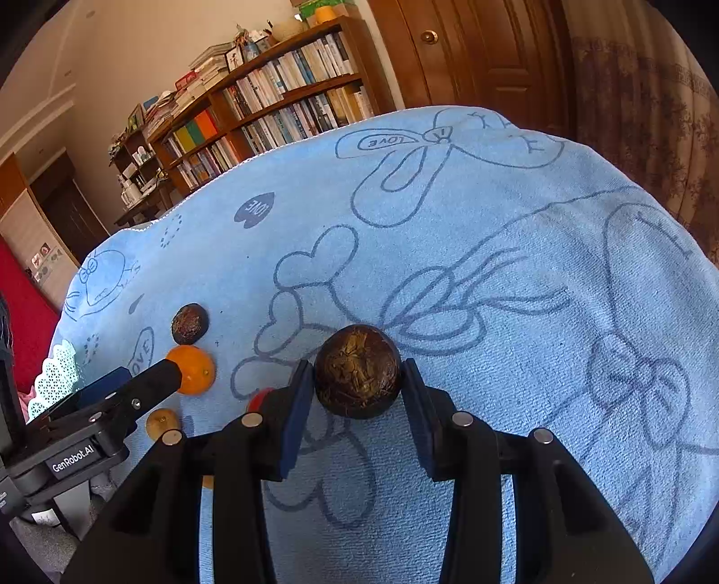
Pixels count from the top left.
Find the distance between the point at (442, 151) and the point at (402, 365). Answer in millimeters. 254 millimeters.
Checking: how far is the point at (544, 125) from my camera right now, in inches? 33 inches.
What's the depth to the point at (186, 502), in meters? 0.04 meters.
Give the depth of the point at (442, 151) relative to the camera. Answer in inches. 11 inches.
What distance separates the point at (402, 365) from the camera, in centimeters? 12 centimeters.
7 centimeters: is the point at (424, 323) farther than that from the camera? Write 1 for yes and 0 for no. 1
